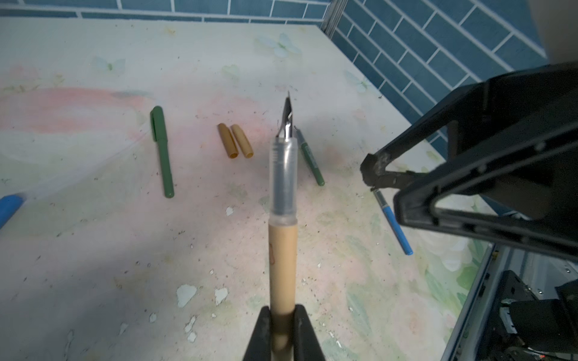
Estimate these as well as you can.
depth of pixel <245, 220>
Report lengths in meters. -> The camera is 0.269 meters from pixel <245, 220>.
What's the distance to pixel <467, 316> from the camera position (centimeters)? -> Around 31.7 centimeters.
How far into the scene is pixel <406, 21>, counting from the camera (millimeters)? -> It's 527 millimeters away.
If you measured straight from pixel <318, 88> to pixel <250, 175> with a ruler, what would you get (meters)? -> It comes to 0.298 meters.
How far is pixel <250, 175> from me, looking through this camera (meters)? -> Maybe 0.304 meters.
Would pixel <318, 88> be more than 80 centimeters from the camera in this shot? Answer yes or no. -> No.
